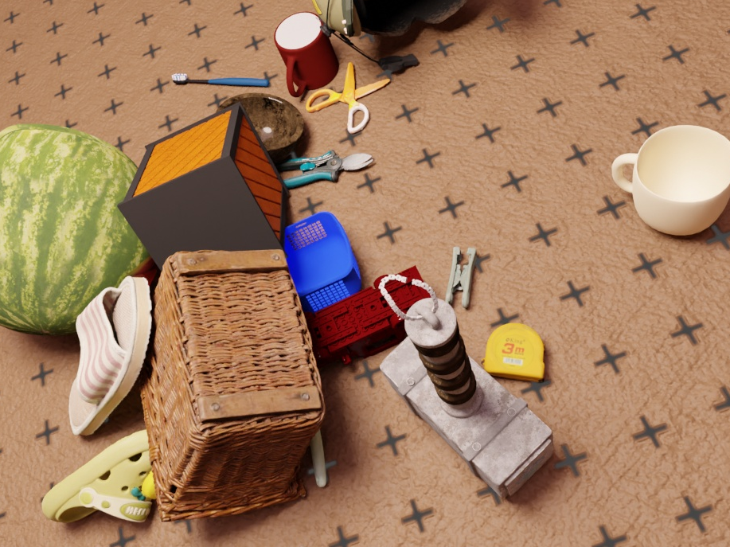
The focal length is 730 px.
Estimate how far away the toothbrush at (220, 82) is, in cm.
112.1
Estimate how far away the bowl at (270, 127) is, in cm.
101.2
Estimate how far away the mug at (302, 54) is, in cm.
104.3
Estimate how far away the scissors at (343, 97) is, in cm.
103.3
